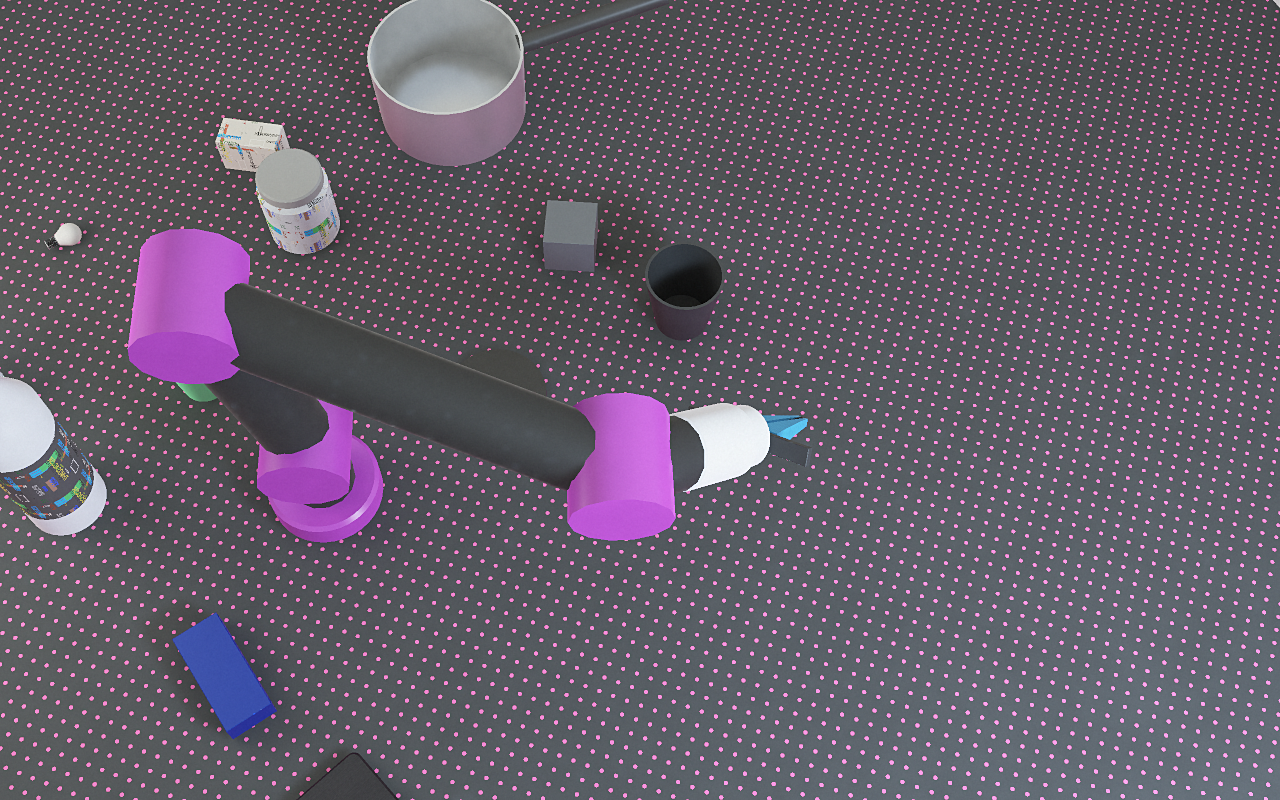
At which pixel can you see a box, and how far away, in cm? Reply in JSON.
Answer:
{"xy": [248, 143], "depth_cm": 158.0}

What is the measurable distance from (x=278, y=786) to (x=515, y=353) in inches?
19.26

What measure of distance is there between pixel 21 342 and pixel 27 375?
41 mm

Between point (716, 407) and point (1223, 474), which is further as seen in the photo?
point (1223, 474)

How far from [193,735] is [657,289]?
63.2 centimetres

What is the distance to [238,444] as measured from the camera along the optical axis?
4.821 ft

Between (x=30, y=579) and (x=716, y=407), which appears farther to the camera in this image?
(x=30, y=579)

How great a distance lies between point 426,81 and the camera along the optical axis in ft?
5.511

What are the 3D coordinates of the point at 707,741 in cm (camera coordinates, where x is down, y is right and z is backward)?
(31.5, 6.2, -134.0)

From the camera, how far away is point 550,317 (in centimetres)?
154.3

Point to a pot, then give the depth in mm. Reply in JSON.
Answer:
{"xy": [464, 73], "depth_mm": 1686}

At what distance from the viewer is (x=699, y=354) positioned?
152.6 cm

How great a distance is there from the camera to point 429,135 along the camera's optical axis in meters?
1.582

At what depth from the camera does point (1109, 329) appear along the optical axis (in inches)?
60.94

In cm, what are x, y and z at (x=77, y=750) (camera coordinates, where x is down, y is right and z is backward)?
(32.0, -51.4, -132.6)

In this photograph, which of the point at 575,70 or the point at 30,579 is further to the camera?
the point at 575,70

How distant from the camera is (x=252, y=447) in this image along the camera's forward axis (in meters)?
1.468

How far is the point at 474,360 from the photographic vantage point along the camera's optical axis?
1513mm

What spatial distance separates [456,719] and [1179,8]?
1198 mm
